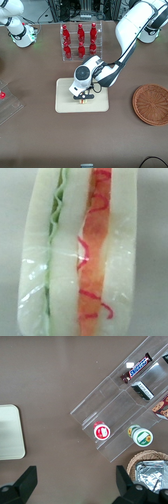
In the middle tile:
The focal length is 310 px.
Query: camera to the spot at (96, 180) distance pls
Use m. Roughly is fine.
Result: It's 0.14 m away.
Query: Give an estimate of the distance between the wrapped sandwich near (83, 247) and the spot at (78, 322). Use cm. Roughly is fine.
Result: Roughly 3 cm in a straight line.
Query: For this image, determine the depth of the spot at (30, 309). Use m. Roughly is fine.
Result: Somewhere near 0.12 m.
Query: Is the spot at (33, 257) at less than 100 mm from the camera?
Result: nope
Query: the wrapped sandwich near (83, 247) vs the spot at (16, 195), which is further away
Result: The more distant is the spot at (16, 195).
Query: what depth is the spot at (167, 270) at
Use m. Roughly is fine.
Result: Somewhere near 0.23 m.
